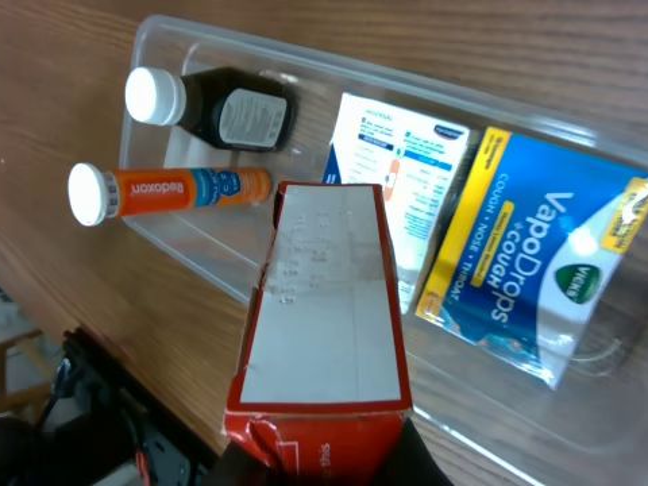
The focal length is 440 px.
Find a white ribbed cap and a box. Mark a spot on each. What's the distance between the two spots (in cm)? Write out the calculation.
White ribbed cap: pixel (155, 93), depth ~ 23.2 cm
Box: pixel (320, 396), depth ~ 7.0 cm
Gap in the image plane ~ 13.7 cm
Depth gap = 23.2 - 7.0 = 16.2 cm
Total distance = sqrt(gap in the image plane**2 + depth gap**2) = sqrt(13.7**2 + 16.2**2) = 21.2 cm
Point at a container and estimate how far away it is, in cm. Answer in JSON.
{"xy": [620, 429], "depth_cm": 23.5}
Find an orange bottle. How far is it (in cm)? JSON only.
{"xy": [119, 193], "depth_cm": 24.2}
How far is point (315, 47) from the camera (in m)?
0.308
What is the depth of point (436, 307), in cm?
24.7
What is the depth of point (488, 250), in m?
0.226
